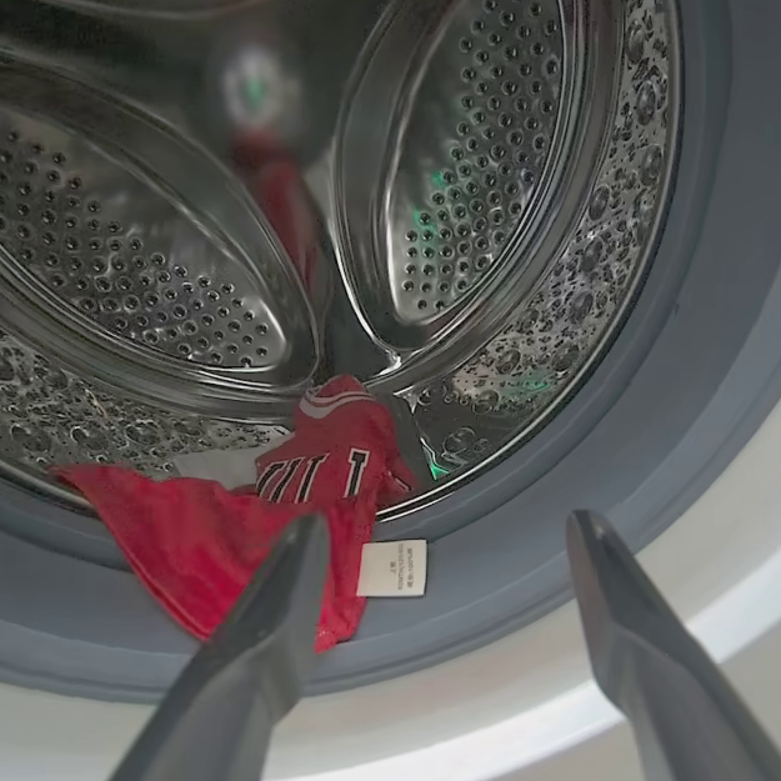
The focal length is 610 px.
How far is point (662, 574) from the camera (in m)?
0.245
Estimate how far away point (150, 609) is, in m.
0.228
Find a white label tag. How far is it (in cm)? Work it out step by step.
Position in the image: (392, 560)
Edges: (361, 568), (425, 568)
Size in the image = 425 - 361 = 64 px
Actual size ≈ 2.7 cm
Depth = focal length × actual size / size in the image = 610 × 2.7 / 64 = 25.7 cm
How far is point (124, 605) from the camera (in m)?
0.222
